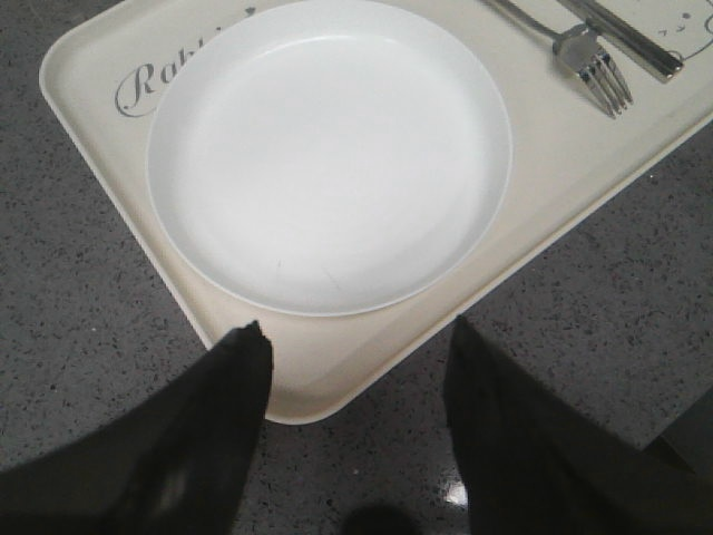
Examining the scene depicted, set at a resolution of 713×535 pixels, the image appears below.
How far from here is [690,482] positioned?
0.218 feet

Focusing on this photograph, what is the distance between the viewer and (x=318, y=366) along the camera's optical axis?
0.254m

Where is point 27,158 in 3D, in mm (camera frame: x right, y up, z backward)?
(-184, 47, -307)

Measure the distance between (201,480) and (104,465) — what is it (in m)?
0.019

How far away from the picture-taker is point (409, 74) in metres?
0.313

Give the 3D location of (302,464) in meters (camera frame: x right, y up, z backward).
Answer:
(-0.024, -0.096, -0.239)

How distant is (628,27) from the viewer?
317mm

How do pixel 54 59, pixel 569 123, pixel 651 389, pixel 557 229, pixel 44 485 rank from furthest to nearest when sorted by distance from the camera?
pixel 54 59, pixel 569 123, pixel 557 229, pixel 651 389, pixel 44 485

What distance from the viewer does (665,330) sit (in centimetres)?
25.4

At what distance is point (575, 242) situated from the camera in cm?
27.2

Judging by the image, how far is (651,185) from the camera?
28.1 centimetres

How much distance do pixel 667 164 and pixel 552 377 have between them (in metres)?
0.130

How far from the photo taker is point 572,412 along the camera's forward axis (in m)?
0.084

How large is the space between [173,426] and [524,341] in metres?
0.207

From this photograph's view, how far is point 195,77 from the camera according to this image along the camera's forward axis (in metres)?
0.301

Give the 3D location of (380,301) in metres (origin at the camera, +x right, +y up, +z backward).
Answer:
(0.011, -0.027, -0.254)

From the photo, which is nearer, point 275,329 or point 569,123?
point 275,329

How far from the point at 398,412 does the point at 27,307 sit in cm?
19.0

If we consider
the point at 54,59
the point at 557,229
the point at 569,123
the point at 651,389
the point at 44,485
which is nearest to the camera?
the point at 44,485

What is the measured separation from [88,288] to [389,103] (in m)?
0.186

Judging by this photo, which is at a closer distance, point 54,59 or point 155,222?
point 155,222

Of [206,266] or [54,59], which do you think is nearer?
[206,266]

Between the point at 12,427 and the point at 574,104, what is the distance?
32.3 cm
